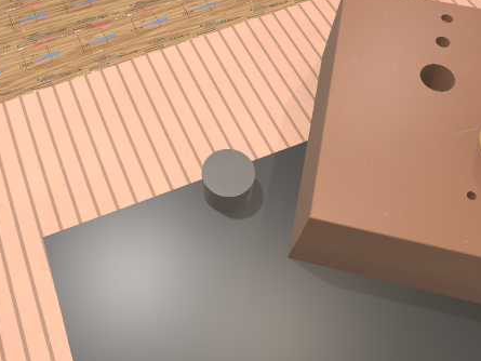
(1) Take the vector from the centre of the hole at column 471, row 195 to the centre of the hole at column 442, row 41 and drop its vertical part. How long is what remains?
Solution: 4 in
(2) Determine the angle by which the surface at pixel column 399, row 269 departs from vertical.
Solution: 0 deg
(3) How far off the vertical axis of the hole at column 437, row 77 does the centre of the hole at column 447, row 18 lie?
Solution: 2 in
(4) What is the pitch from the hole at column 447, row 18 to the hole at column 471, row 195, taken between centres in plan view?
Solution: 5 in
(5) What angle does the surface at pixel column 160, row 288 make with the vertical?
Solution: 90 deg
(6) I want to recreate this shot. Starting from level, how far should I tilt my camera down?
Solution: 65 deg
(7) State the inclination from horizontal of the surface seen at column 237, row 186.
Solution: 0 deg
